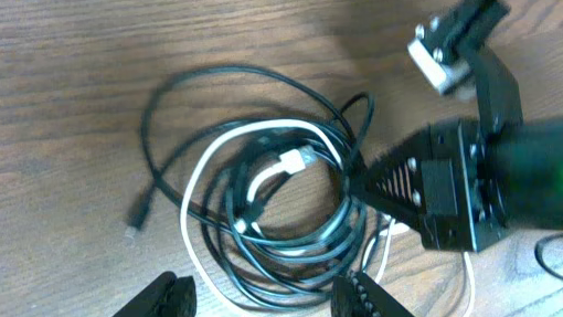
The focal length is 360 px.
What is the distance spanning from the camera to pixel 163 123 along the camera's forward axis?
0.267 m

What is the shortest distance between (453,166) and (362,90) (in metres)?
0.166

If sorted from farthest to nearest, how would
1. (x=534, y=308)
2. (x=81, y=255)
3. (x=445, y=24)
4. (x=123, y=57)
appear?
(x=534, y=308) > (x=123, y=57) > (x=81, y=255) > (x=445, y=24)

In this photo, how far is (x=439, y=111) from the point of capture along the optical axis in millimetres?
356

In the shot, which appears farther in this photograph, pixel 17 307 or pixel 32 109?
pixel 32 109

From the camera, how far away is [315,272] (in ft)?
0.921

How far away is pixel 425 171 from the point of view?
0.635ft

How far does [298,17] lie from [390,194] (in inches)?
7.26

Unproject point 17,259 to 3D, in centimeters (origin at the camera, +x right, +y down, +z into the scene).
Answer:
(-16.9, 6.4, 21.8)

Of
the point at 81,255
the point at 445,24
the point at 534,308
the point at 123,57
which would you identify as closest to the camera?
the point at 445,24

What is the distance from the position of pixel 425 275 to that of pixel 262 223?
15.3 centimetres

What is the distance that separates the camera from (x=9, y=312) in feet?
0.691

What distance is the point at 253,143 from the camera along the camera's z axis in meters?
0.286

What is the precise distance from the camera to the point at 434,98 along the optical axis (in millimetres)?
357

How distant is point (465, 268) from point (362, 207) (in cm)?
12.0

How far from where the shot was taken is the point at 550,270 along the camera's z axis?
0.359m

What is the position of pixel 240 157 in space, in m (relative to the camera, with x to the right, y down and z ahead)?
(-0.033, -0.001, 0.279)

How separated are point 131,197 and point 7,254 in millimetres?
83

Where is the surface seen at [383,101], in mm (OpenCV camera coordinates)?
(94, -53, 336)

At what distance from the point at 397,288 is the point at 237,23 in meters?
0.261

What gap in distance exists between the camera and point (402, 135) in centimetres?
33.5

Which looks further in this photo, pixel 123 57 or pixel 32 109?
pixel 123 57
